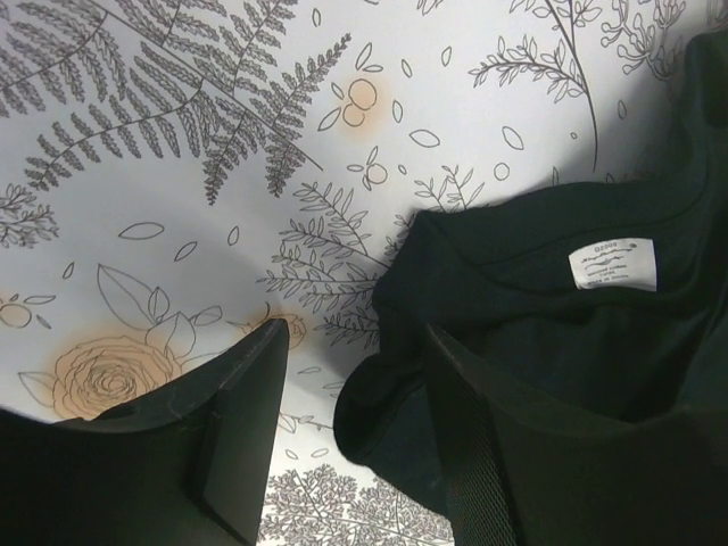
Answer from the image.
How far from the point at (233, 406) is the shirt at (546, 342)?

0.130 m

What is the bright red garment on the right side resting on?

The garment is dark, not red; it's on a botanical-print surface.

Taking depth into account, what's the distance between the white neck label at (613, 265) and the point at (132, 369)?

0.179 m

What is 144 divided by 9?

16

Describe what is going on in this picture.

A close view from a gripper shows its two dark fingers reaching in from the bottom edge. A dark garment with a pale label sewn inside lies bunched up on the right. Beneath it is a light surface printed with line drawings of plants.

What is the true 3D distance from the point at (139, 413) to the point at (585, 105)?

0.159 m

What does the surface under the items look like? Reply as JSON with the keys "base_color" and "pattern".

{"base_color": "white", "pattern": "line-drawn ferns, leaves and flowers with orange accents"}

